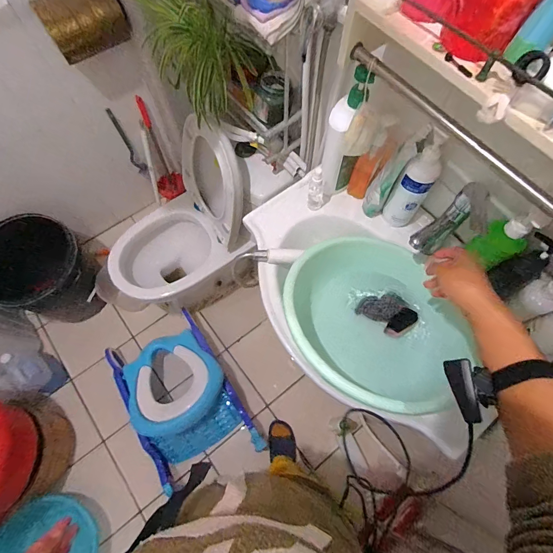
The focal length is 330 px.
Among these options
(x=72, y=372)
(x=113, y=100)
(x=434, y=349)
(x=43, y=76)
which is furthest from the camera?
(x=72, y=372)

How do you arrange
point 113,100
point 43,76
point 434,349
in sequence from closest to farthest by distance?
point 434,349 < point 43,76 < point 113,100

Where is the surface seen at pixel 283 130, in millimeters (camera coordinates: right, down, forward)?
(18, -397, 897)

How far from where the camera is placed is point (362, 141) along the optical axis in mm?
598

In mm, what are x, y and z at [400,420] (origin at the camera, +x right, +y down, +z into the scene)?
(212, 246, 563)

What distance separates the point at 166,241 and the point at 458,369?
1.252 meters

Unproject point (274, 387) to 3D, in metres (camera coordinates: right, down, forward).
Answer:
(-0.010, 0.495, 1.472)

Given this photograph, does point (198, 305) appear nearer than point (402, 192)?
No

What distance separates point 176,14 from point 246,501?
103.2 centimetres

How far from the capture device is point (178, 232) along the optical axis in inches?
56.03

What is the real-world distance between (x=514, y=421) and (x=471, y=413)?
42mm

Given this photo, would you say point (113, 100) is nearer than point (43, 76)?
No

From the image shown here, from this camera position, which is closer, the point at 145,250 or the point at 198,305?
the point at 145,250

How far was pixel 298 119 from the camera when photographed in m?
0.886

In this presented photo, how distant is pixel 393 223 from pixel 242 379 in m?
1.043

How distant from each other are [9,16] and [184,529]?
1356mm

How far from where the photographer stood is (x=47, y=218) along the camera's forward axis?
1364mm

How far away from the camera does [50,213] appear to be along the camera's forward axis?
4.808 ft

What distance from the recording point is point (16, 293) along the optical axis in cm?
133.8

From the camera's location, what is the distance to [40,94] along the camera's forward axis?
3.774ft

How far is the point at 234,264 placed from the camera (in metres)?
1.602

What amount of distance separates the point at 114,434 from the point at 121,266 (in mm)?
758

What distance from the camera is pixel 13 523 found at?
1128mm
